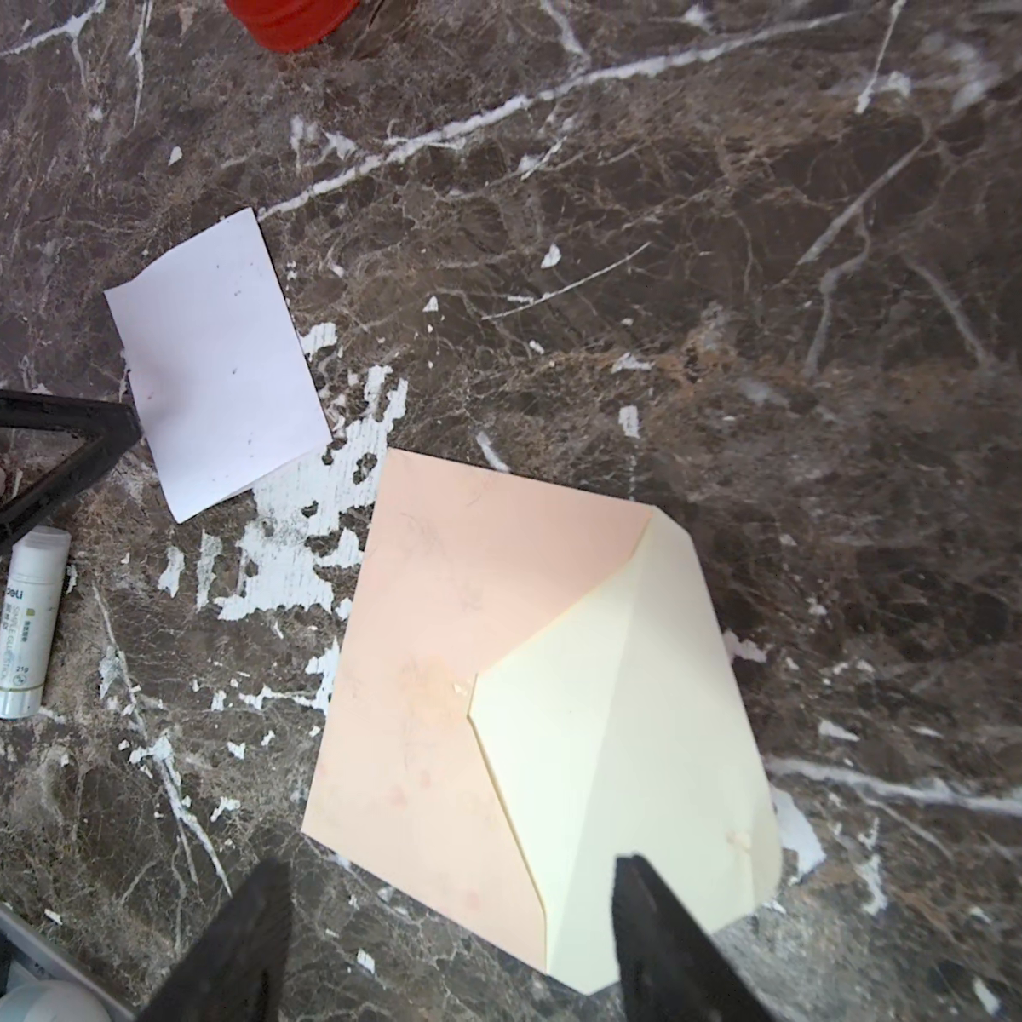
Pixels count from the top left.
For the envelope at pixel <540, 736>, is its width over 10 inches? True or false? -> False.
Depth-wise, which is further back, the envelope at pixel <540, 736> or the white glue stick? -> My answer is the white glue stick.
